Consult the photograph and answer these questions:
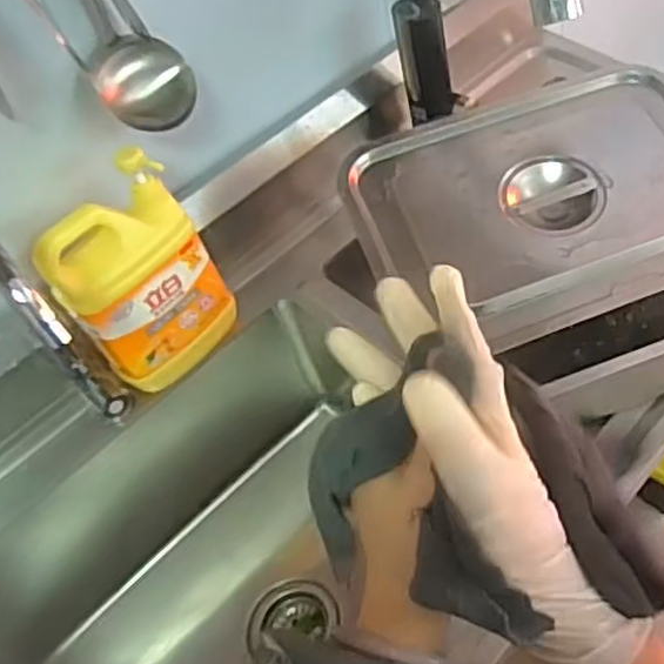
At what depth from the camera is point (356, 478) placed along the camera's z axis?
1.154 ft

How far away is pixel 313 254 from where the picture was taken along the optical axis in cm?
101.7

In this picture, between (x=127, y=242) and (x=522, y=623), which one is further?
(x=127, y=242)

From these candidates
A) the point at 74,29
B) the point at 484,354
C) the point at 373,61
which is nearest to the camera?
the point at 484,354

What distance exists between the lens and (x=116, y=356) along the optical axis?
2.822ft

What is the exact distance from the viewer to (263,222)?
3.667 feet

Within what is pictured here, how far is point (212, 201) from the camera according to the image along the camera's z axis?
0.954 meters

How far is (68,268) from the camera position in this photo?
0.791 m

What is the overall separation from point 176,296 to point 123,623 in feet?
1.409

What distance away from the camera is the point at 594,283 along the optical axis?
2.301ft

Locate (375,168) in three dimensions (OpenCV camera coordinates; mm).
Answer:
(49, -168, 824)

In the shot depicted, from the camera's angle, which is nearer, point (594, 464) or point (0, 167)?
point (594, 464)

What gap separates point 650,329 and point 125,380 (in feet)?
1.864

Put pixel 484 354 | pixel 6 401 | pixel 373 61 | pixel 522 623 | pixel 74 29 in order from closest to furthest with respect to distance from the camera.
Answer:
pixel 522 623
pixel 484 354
pixel 74 29
pixel 6 401
pixel 373 61

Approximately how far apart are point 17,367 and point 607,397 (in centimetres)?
60.8

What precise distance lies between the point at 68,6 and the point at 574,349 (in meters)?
0.581

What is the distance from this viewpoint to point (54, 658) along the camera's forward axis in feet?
3.270

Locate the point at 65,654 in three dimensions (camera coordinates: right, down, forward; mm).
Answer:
(-300, 375, 1001)

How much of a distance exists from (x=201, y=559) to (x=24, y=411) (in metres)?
0.288

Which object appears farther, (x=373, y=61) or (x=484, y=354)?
(x=373, y=61)

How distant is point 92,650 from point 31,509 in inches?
8.17

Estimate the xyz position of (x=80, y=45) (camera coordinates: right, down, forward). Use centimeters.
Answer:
(-22.3, -26.4, 78.7)

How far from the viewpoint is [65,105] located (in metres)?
0.804
